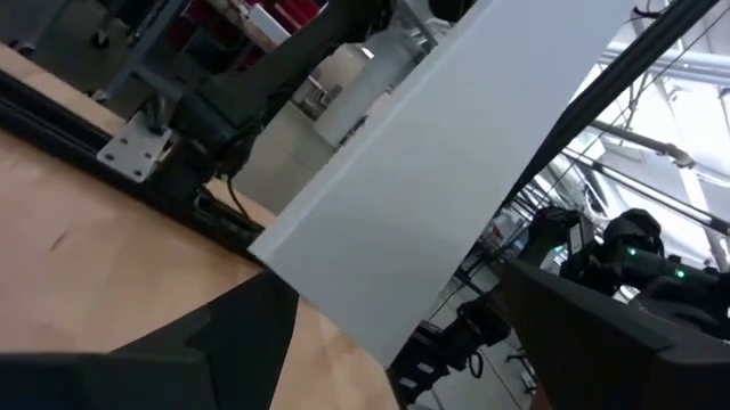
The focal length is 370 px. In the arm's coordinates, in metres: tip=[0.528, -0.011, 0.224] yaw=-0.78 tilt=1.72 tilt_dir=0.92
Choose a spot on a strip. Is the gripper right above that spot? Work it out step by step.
Strip: at (456, 171)
Spot straight below the gripper: (401, 272)
Error right in the picture: about -0.007 m (as if seen from straight overhead; perspective puts the point's pixel right of the landing spot)
Error up in the picture: about 0.004 m
Picture right, in the arm's axes = (cos(yaw), sin(yaw)) = (cos(-0.78), sin(-0.78)) = (0.711, -0.703)
Picture up, in the arm's axes = (-sin(yaw), cos(yaw)) = (0.703, 0.711)
Move = error right * picture right + error up * picture up = -0.007 * (0.711, -0.703) + 0.004 * (0.703, 0.711) = (-0.002, 0.008) m
Target = tip + move = (0.528, -0.011) + (-0.002, 0.008) = (0.526, -0.003) m
Length of the move = sqrt((-0.002)^2 + 0.008^2) = 0.008 m
Lined up (within 0.02 m)? 0.008 < 0.02, so yes
